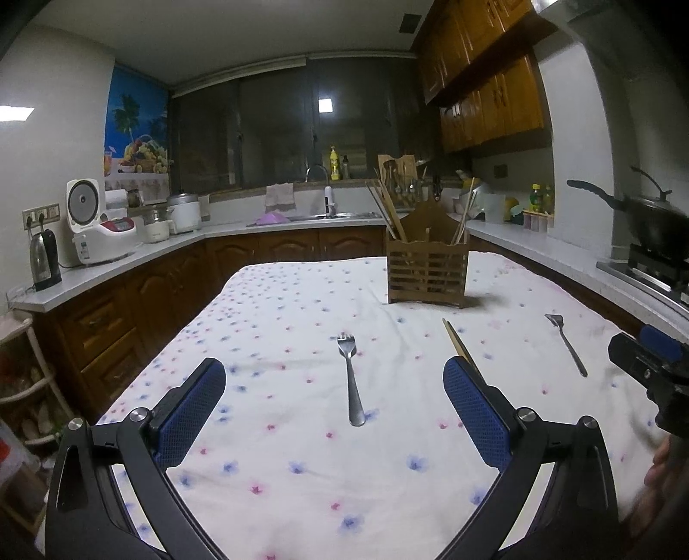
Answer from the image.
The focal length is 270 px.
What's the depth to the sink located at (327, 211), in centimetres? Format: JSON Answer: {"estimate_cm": 181}
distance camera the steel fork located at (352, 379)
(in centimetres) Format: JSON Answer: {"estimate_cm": 28}
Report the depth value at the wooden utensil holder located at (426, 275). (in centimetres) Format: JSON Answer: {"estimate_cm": 45}
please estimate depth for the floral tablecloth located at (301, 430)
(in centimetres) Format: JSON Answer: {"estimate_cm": 22}
